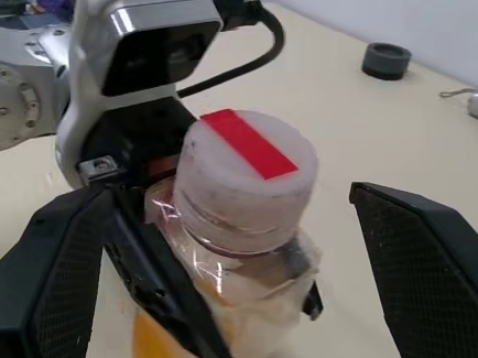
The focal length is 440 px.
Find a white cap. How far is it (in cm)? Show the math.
Position in the image: (243, 213)
Edge pixels: (178, 164), (307, 201)
Size in pixels = √((307 − 178)² + (201 − 164)²) = 134 px
True size ≈ 3.9 cm
Distance from the camera = focal length × true size / size in pixels = 440 × 3.9 / 134 = 12.8 cm
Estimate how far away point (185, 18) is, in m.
0.156
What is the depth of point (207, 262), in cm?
13.4
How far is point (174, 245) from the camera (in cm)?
14.1
